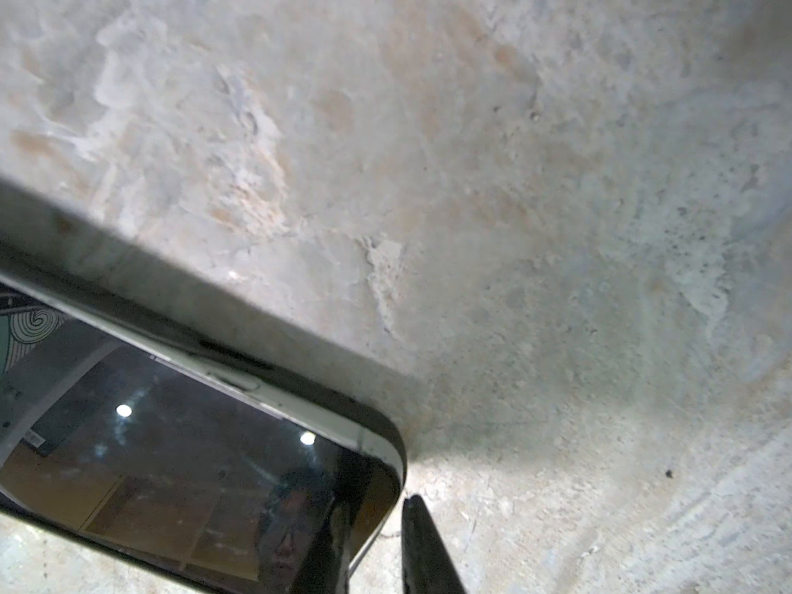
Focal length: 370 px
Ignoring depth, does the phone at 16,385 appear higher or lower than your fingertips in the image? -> higher
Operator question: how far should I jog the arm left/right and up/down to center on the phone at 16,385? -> 90 millimeters to the left, 28 millimeters up
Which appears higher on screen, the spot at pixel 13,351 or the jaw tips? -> the spot at pixel 13,351
